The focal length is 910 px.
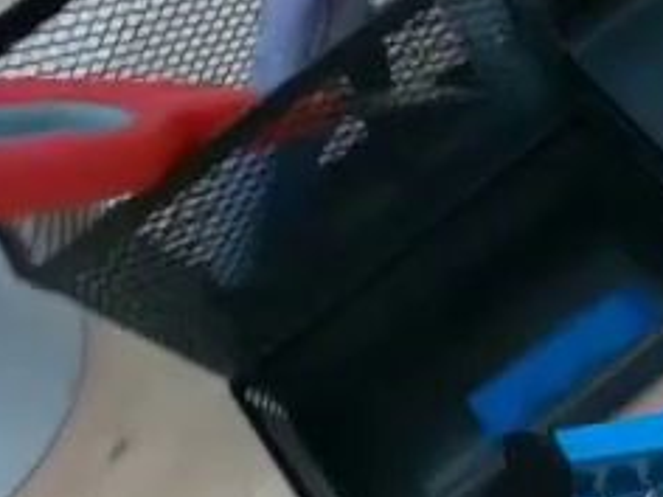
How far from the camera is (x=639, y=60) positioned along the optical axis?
240 millimetres

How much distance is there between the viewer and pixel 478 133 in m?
0.195

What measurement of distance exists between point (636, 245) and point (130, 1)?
0.123 m

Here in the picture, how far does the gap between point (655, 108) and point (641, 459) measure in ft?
0.536

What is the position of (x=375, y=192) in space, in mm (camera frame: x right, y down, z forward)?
(10, -11, 191)

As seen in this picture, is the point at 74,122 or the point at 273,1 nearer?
the point at 74,122

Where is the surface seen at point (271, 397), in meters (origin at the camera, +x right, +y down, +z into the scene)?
(-0.013, 0.035, 0.221)

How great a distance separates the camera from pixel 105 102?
15.3cm

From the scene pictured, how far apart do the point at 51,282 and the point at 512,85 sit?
95 mm

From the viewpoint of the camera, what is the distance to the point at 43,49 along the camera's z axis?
189 mm

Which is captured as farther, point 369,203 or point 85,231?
point 369,203

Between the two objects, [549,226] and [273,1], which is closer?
[273,1]

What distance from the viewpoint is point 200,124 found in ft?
0.515

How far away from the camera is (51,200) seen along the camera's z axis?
13.0 cm

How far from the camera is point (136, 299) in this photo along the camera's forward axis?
0.580 ft

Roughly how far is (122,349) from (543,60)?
148 mm

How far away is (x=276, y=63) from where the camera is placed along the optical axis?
190 mm
